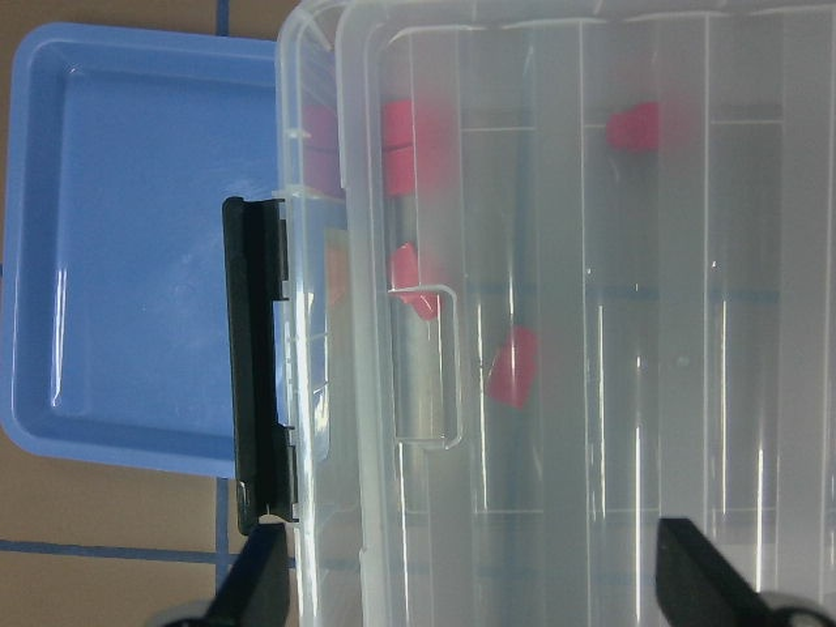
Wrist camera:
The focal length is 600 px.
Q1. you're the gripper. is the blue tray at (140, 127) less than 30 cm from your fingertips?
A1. No.

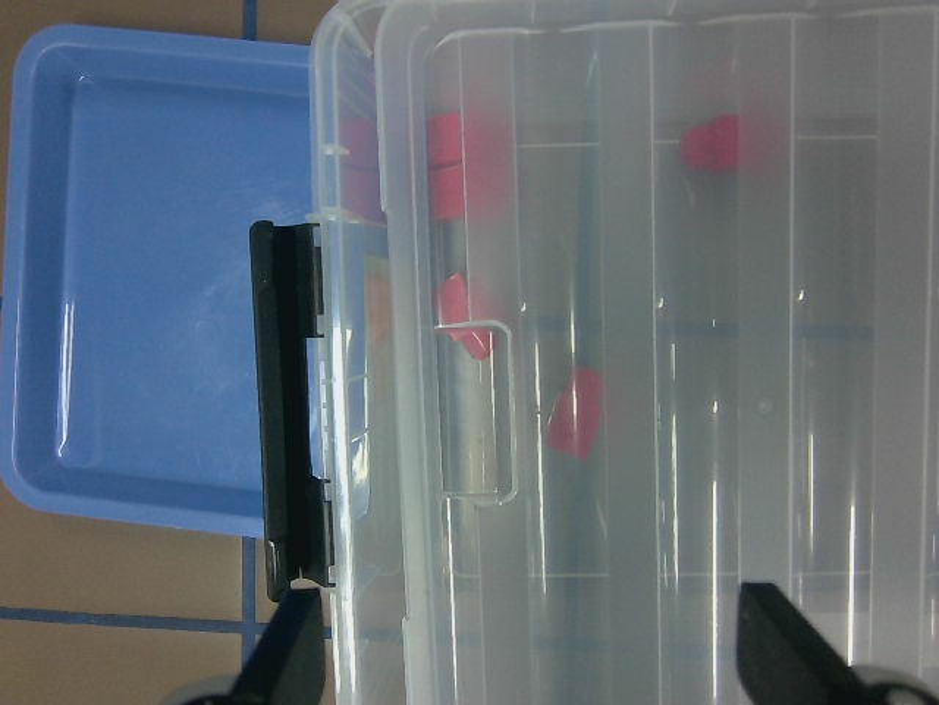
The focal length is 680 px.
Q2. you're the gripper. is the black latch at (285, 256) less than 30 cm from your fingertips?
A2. Yes.

